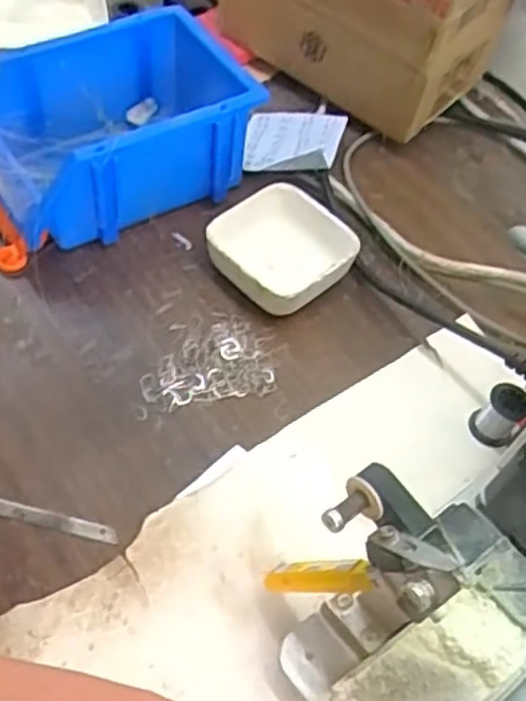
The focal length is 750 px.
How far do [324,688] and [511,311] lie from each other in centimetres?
29.8

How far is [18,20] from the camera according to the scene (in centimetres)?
68.7

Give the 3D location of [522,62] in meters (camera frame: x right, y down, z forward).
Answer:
(0.210, -0.231, 0.649)

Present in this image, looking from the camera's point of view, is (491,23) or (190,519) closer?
(190,519)

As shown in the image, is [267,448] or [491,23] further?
[491,23]

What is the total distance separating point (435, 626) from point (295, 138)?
0.40 metres

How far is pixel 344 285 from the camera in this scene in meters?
0.54

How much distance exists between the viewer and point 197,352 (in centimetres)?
48.5

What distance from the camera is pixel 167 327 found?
50.1cm

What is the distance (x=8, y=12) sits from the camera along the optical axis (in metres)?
0.68

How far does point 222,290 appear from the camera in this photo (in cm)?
52.8

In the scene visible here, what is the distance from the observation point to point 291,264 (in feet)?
1.71

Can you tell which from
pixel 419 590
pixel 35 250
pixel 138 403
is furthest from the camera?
pixel 35 250

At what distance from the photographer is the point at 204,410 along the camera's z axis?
46.4 cm

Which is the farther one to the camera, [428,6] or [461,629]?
[428,6]

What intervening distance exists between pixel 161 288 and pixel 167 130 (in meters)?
0.10

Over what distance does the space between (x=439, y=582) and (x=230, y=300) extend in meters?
0.30

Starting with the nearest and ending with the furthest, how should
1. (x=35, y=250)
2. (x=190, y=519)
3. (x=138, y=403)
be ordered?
(x=190, y=519) → (x=138, y=403) → (x=35, y=250)

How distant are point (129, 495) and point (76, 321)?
13.5cm

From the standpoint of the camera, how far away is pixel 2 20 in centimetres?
67.9

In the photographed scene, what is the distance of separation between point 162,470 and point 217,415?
2.07 inches

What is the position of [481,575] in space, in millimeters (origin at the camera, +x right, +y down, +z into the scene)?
(110, 115, 375)

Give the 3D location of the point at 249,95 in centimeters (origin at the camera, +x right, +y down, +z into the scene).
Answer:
(-1.0, -16.5, 51.3)
